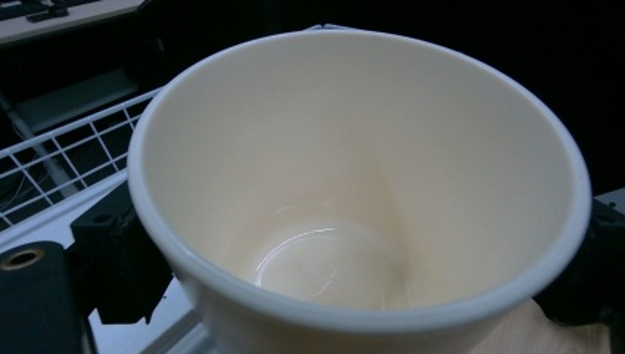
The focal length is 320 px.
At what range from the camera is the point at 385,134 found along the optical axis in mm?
142

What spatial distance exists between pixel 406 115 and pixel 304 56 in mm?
46

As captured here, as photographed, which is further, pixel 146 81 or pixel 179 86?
pixel 146 81

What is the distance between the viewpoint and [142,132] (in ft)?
0.24

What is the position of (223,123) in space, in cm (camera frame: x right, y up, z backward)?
(-3.0, 1.8, -10.9)

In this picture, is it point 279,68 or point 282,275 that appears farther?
point 282,275

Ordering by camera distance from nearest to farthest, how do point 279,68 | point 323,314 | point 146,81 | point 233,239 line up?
point 323,314 → point 279,68 → point 233,239 → point 146,81

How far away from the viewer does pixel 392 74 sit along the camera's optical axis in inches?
4.80

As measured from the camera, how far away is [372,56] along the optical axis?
0.12 metres

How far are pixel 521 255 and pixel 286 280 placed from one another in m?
0.10

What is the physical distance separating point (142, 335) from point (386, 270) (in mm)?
126

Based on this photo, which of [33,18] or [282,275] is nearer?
[282,275]

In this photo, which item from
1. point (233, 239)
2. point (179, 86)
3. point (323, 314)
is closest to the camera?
point (323, 314)

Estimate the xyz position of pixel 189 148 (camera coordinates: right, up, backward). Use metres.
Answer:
(-0.037, 0.009, -0.095)

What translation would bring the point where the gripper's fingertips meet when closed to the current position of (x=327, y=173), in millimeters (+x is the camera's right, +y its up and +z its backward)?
(-2, 4, -49)

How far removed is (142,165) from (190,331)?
0.446 feet

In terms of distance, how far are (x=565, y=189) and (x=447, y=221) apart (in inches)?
2.13

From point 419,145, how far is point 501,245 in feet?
0.18

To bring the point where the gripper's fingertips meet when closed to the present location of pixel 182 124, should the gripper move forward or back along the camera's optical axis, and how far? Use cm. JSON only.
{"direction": "back", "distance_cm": 2.1}

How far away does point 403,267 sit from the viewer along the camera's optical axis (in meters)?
0.15

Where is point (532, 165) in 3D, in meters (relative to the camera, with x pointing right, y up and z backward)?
(0.058, 0.003, -0.083)

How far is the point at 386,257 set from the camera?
157mm

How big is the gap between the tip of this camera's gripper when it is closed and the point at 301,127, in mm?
42

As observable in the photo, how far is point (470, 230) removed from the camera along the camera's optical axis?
0.10m

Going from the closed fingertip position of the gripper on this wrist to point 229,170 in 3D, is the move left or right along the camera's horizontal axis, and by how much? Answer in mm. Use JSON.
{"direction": "left", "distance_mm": 42}

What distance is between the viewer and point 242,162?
130 mm

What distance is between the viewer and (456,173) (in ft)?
0.38
